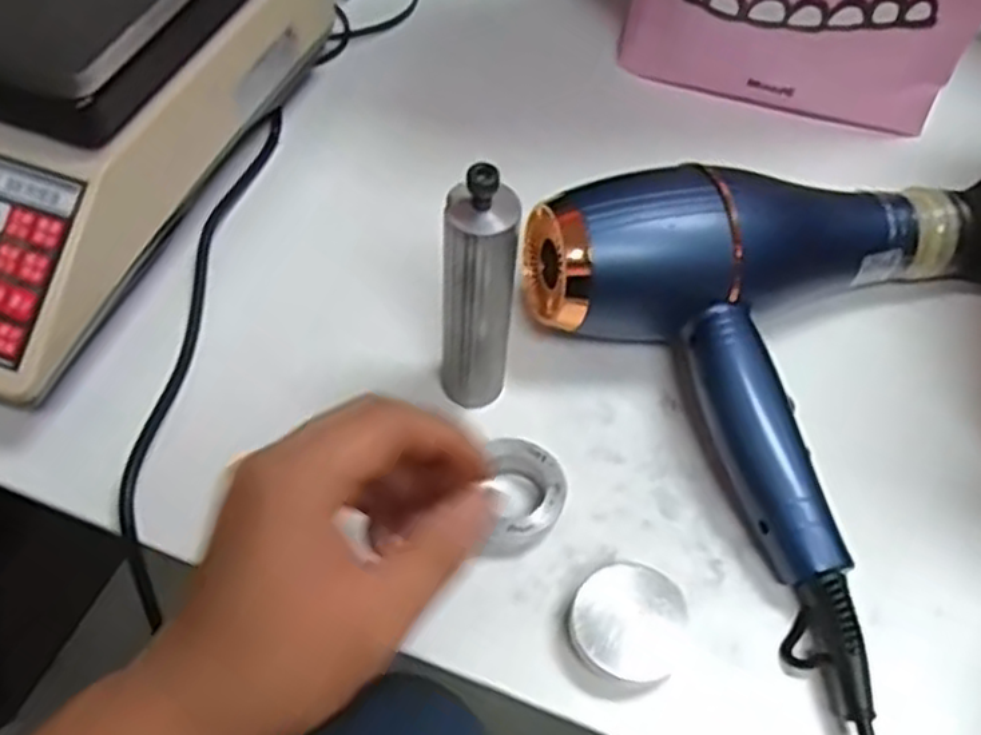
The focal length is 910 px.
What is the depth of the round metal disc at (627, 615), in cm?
37.8
